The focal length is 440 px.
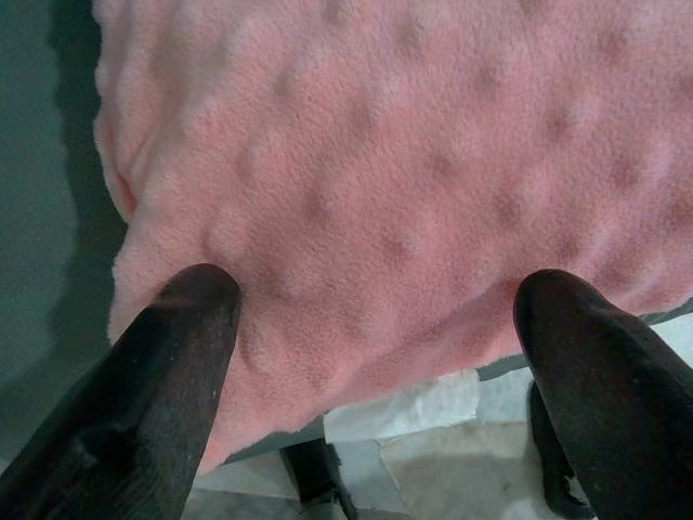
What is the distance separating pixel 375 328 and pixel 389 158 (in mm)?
38

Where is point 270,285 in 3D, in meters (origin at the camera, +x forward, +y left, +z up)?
(0.099, 0.018, -0.006)

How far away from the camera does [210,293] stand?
0.283ft

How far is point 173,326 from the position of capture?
71 millimetres

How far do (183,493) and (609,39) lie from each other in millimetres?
111

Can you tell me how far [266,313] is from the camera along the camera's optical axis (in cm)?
10.1

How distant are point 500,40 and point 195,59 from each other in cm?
6.7

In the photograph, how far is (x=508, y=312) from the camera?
102 mm

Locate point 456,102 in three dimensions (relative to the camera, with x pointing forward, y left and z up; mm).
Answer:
(85, -21, 31)

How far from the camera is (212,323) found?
83 millimetres

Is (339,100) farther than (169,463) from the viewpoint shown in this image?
Yes

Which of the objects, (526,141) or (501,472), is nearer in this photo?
(526,141)

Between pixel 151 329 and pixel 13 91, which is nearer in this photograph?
pixel 151 329

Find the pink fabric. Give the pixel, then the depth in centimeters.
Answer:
(412, 172), 8.9 centimeters

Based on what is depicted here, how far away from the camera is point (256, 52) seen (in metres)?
0.10

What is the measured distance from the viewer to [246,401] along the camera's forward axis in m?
0.11

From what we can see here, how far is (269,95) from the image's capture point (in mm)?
94
